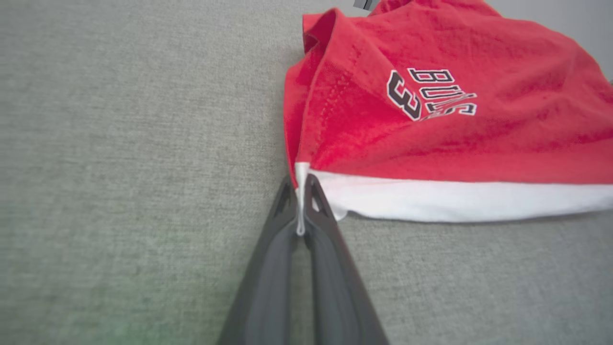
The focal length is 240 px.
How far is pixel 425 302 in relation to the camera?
93mm

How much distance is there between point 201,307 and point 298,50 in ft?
0.529

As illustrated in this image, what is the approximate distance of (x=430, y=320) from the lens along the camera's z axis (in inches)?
3.52

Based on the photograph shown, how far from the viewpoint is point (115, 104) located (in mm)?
106

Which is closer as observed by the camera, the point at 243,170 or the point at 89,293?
the point at 89,293

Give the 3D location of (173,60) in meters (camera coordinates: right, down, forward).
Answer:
(-0.076, -0.059, 0.131)

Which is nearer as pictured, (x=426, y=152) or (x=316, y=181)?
(x=316, y=181)

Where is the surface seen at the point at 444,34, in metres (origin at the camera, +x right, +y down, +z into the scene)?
(0.095, -0.091, 0.160)

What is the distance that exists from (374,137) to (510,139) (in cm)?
9.3

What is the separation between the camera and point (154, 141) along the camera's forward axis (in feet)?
0.329

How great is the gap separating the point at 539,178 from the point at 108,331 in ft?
0.719

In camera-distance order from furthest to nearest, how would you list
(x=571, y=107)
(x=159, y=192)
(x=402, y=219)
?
(x=571, y=107) → (x=402, y=219) → (x=159, y=192)

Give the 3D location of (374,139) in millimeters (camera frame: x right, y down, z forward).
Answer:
(34, -13, 121)

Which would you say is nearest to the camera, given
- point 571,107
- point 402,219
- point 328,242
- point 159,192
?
point 328,242

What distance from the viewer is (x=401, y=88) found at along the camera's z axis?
0.127 m

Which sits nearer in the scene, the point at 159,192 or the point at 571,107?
the point at 159,192

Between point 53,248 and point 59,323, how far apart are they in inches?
0.92

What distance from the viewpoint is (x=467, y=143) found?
0.134 m

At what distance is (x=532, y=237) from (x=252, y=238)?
0.151 metres

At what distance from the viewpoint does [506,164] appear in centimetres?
13.9

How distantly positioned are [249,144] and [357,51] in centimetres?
6.6

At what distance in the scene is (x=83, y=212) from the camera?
0.261 feet

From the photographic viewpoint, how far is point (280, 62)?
0.503 feet
